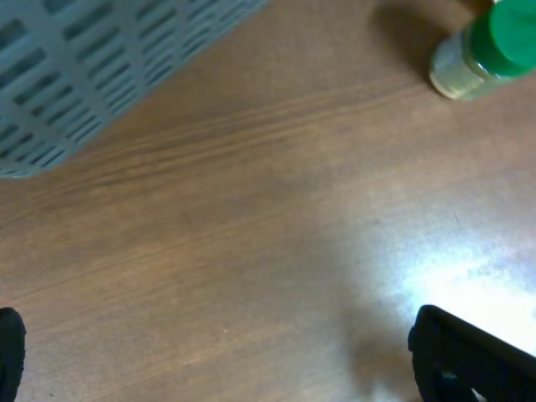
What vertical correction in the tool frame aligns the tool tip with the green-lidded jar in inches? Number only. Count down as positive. -2.1
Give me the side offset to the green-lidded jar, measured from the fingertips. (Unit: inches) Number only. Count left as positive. -8.9
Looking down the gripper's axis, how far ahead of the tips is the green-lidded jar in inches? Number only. 10.0
